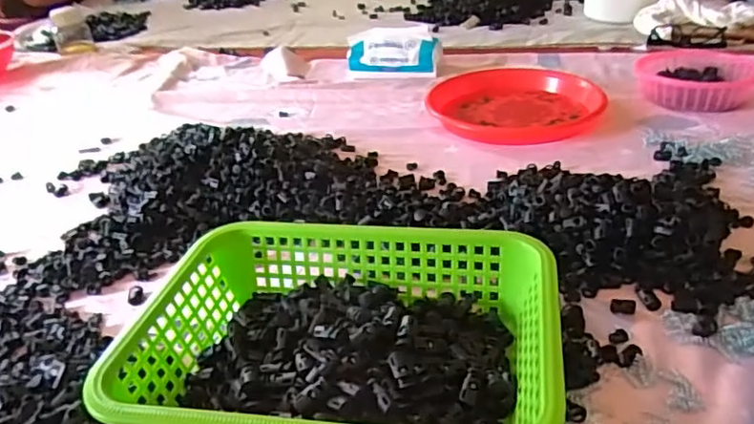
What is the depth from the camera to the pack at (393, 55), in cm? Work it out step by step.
Edges: (346, 52), (441, 50)
Physical size parallel to the image plane ≈ 16.9 cm
Size in the image = √((441 - 346)² + (52 - 50)²) = 95 px
Focal length ≈ 600 px
Depth = focal length · physical size / size in the image = 600 · 16.9 / 95 = 106.7 cm
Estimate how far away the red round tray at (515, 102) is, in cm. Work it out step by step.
Edges: (424, 103), (608, 103)
Physical size parallel to the image plane ≈ 27.7 cm
Size in the image = 608 - 424 = 184 px
Depth = focal length · physical size / size in the image = 600 · 27.7 / 184 = 90.3 cm
